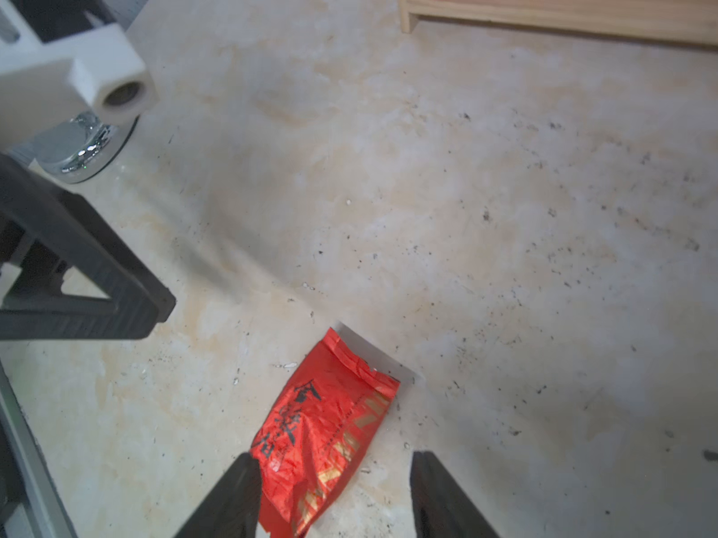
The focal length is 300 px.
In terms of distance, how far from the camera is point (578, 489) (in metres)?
0.140

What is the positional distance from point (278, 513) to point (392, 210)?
0.178 m

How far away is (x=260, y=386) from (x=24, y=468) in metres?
0.228

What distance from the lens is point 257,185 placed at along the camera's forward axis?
0.806 feet

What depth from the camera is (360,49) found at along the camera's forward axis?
0.853 feet

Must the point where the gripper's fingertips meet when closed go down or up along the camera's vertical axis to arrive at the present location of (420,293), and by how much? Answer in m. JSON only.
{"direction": "up", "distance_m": 0.041}

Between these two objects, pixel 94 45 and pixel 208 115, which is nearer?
pixel 94 45

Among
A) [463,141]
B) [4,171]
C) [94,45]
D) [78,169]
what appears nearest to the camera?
[4,171]

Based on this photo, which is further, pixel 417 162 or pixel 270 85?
pixel 270 85

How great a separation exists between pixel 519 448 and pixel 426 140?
7.12 inches

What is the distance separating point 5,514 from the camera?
0.674 feet

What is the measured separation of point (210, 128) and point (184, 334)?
181mm

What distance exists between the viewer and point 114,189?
0.969ft

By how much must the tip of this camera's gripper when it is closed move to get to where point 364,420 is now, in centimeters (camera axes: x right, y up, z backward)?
(0.9, -1.7, -6.0)

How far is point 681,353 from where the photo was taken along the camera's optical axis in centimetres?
14.8

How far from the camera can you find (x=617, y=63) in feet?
0.653

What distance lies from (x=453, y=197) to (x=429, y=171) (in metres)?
0.025

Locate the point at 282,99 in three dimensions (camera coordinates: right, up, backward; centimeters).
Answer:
(-6.8, 13.8, -26.7)

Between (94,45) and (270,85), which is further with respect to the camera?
(270,85)

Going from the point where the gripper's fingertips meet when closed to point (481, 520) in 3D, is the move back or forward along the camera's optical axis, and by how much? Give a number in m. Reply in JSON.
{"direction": "back", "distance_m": 0.028}

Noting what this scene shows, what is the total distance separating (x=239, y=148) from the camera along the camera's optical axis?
263 mm

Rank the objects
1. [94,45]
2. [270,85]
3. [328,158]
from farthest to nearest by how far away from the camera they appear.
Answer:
[270,85]
[328,158]
[94,45]

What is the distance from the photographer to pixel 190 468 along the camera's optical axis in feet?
0.617

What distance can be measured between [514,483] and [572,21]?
24.4 cm

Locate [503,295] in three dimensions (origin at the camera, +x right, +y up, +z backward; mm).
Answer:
(80, -14, -174)

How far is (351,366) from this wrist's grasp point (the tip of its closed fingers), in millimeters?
78

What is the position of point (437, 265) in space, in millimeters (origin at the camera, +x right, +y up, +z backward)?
(47, 1, -188)
